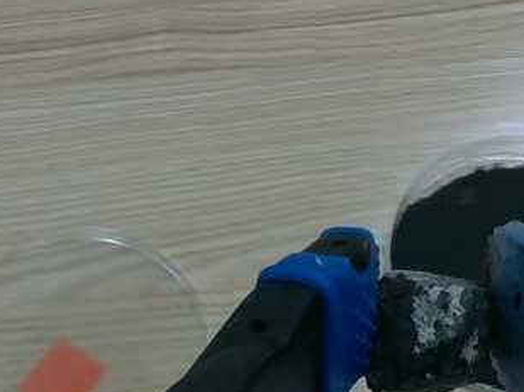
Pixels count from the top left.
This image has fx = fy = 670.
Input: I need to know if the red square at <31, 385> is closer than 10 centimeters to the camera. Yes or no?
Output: No.
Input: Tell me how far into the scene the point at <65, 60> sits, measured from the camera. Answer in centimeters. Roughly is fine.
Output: 27 centimeters.
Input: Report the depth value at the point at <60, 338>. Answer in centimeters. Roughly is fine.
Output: 22 centimeters.
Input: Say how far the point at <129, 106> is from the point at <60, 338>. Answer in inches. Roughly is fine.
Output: 3 inches.
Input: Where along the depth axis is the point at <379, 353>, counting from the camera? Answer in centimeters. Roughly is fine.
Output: 13 centimeters.
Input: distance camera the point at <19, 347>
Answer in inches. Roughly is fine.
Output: 9 inches.
